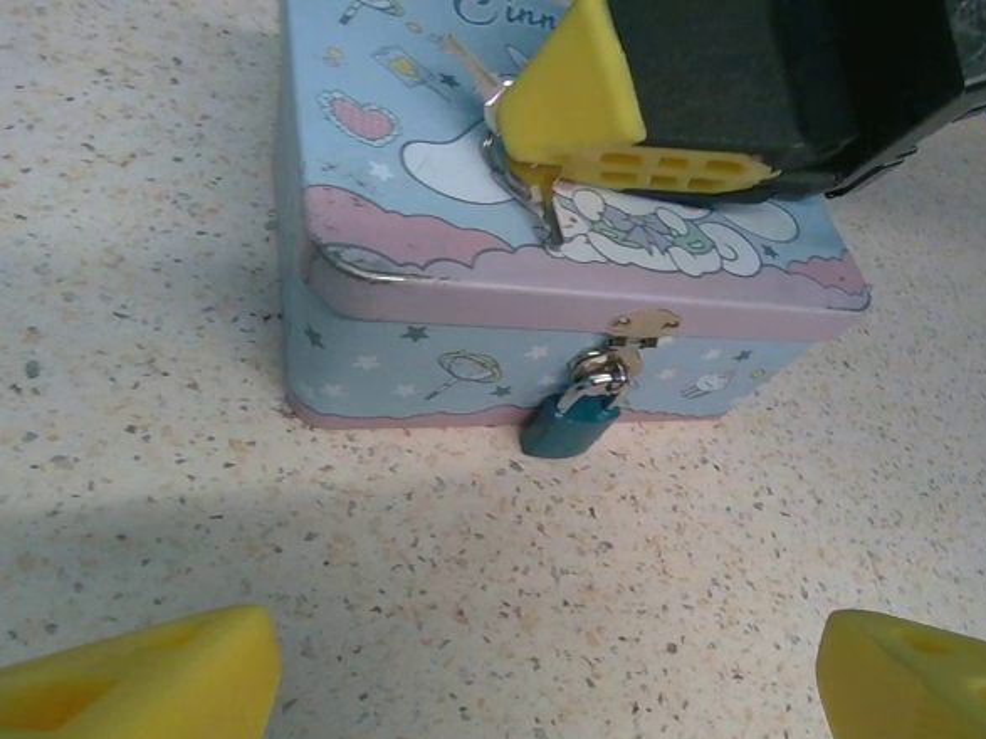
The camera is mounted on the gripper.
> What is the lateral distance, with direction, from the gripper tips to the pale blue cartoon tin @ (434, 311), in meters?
Left 0.027 m
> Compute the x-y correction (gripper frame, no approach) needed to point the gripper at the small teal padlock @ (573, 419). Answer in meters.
Right 0.008 m / down 0.021 m
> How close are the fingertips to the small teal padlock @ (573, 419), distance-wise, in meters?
0.109 m
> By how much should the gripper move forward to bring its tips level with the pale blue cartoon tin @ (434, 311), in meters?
0.077 m
